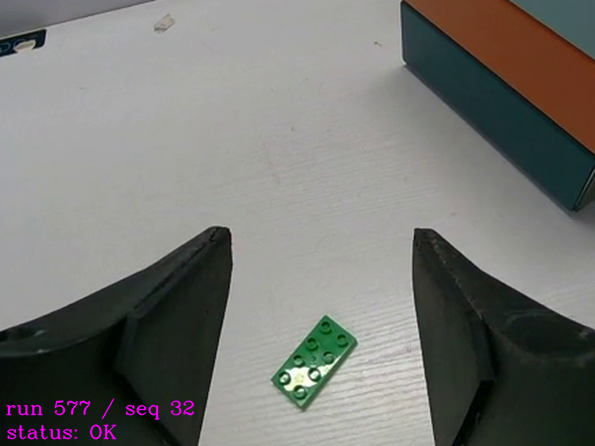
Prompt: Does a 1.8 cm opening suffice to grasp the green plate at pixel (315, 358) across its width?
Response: no

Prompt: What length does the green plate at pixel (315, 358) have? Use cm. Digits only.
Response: 6.4

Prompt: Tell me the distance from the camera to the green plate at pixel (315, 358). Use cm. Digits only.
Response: 39.8

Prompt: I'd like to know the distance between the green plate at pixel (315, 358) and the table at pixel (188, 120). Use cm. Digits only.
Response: 28.8

